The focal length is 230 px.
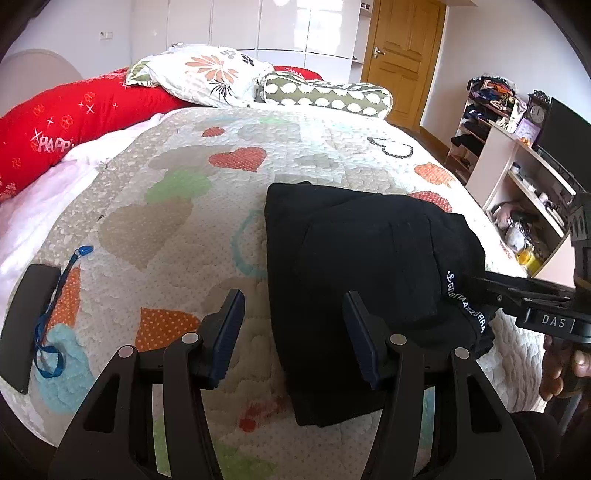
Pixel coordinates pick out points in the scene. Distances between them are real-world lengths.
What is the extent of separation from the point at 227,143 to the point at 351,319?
0.373 m

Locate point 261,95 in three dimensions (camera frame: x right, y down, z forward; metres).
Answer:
(-0.097, -0.448, 0.592)

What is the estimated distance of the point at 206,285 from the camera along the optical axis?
6.95 inches

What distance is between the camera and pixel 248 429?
10.5cm

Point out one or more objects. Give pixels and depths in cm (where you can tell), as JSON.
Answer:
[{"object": "wooden door", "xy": [403, 59], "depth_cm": 189.7}, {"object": "heart-patterned quilt", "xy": [166, 207], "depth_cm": 24.2}, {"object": "blue lanyard", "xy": [40, 329]}, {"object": "TV", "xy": [566, 139]}]

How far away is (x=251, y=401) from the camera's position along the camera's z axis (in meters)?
0.119

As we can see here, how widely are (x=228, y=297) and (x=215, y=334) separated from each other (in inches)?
1.17

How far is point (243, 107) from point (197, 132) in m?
0.230

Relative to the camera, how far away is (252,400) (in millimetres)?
119

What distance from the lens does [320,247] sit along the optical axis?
16.3cm

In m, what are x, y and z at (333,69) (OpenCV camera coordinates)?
(0.374, -1.568, 1.627)

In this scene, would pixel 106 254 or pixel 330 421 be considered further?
pixel 106 254

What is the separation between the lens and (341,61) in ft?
5.111

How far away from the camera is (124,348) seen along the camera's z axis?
6.2cm

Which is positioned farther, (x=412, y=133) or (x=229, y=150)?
(x=412, y=133)

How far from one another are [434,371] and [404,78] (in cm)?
324.7

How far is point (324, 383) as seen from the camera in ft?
0.356

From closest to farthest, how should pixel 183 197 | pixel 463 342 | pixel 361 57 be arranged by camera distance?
pixel 463 342, pixel 183 197, pixel 361 57
